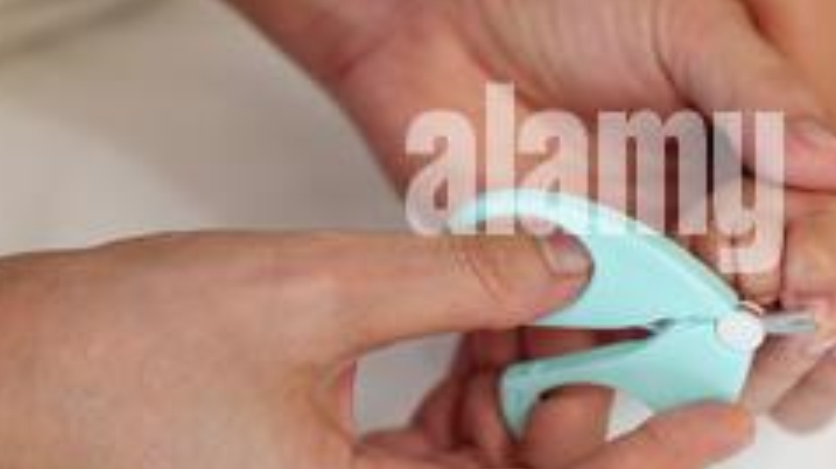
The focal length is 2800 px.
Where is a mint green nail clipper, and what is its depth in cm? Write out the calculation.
Location: (634, 299)
Opposite edges: (449, 222), (750, 365)
Apparent size = sqrt((750 - 449)^2 + (365 - 222)^2) = 333 px
True size ≈ 6.8 cm
Distance from the camera = focal length * true size / apparent size = 2800 * 6.8 / 333 = 57.2 cm
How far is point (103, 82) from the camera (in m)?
0.704
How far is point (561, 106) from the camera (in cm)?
66.2
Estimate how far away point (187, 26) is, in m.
0.723
